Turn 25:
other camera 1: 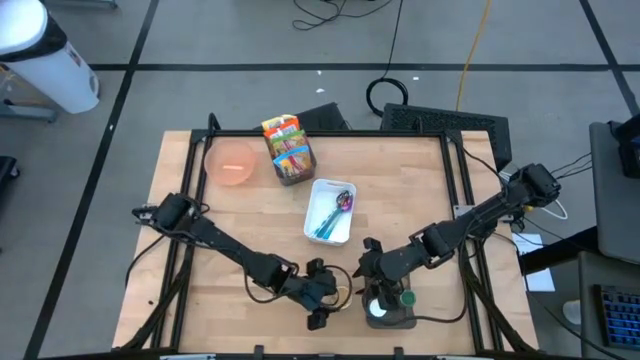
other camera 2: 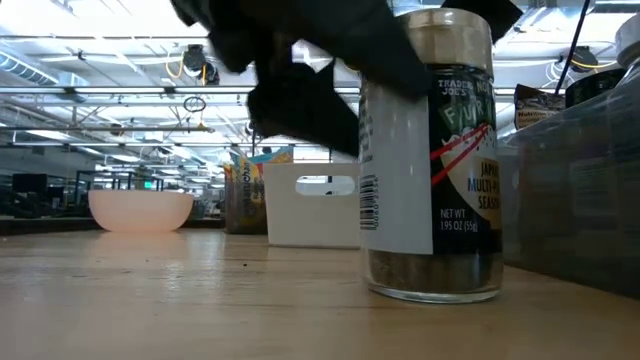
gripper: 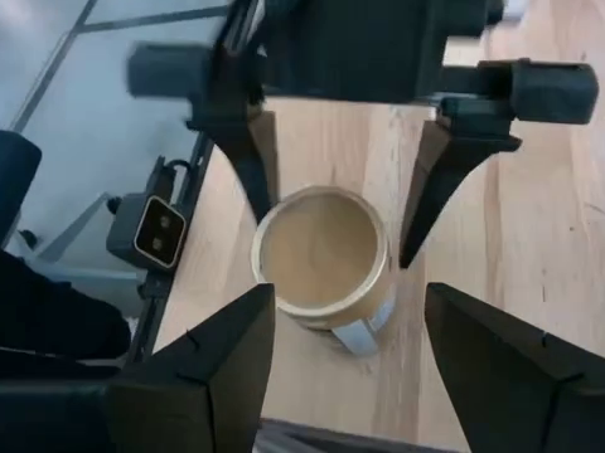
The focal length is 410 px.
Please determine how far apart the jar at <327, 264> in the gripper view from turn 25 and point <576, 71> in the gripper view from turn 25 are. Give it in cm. 11.8 cm
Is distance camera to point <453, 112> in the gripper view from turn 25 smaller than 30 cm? yes
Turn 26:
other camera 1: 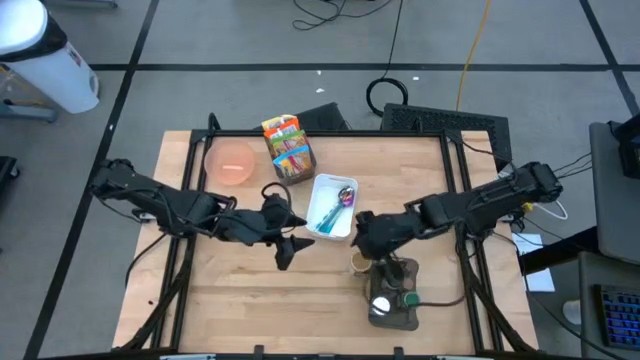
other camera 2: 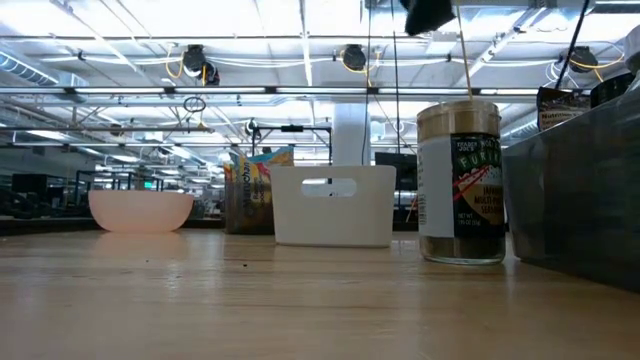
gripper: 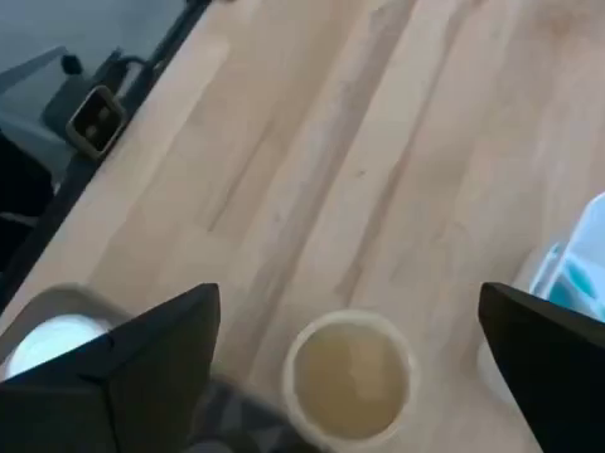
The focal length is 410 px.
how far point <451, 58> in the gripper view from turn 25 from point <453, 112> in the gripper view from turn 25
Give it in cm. 20.4 cm
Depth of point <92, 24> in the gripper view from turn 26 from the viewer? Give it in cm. 141.7 cm
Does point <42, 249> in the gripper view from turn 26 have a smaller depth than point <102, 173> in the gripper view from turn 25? yes
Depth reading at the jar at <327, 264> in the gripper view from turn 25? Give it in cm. 17.4 cm
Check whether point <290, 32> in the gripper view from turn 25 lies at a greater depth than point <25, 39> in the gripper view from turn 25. no
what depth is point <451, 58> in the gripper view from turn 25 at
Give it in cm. 33.4 cm
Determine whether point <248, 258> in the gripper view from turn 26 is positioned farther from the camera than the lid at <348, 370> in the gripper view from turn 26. yes
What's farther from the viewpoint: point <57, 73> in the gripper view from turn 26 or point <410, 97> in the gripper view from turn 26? point <57, 73> in the gripper view from turn 26
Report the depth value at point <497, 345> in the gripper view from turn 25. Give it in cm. 7.1 cm
